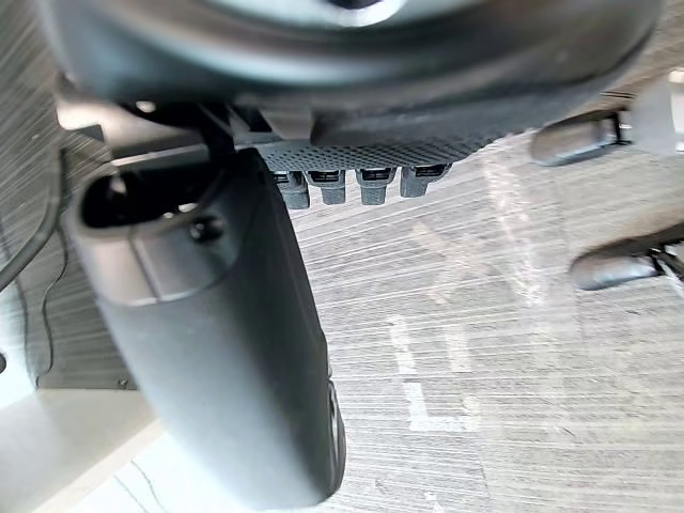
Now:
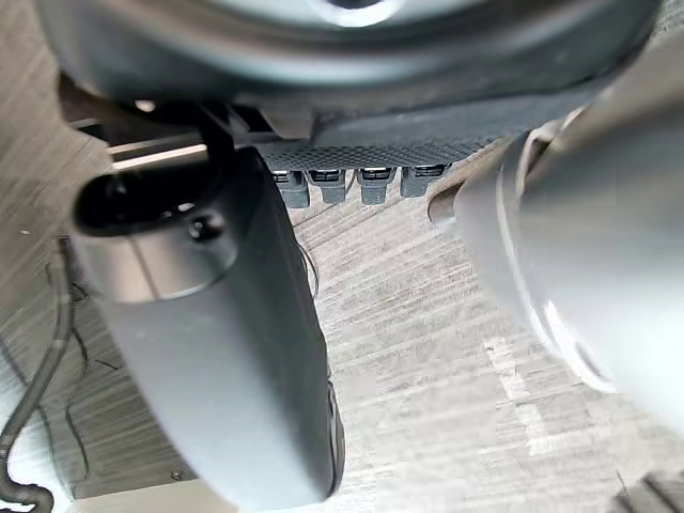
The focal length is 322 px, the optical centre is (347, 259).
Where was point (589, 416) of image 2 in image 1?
[463, 404]
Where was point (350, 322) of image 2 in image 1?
hidden
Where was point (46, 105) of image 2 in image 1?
hidden
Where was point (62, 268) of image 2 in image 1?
[58, 174]
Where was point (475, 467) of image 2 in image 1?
[364, 429]
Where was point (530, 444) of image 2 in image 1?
[412, 418]
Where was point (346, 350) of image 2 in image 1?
hidden
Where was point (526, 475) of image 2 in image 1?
[405, 446]
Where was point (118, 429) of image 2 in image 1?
[82, 330]
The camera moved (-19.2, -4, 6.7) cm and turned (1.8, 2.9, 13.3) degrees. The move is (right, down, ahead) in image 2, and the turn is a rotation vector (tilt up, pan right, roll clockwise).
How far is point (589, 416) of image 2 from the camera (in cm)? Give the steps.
In image 1: (463, 404)
Lens distortion: small
Corrected for the turn = (463, 404) rotated by (-1.8, -2.9, -13.3) degrees = (477, 385)
Shift in x = 477 − 589 = -112 px
Pixels from centre = 477 − 347 = 130 px
Depth = (focal length × move right − pixels from centre × move ahead) ÷ shift = (322 × (-19.2) − 130 × 6.7) ÷ (-112) = (-6182.4 − 871) ÷ (-112) = -7053.4 ÷ (-112) = 63.0 cm
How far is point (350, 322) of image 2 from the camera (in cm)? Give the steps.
In image 1: hidden, so can't triangulate
Depth ≈ 72.0 cm
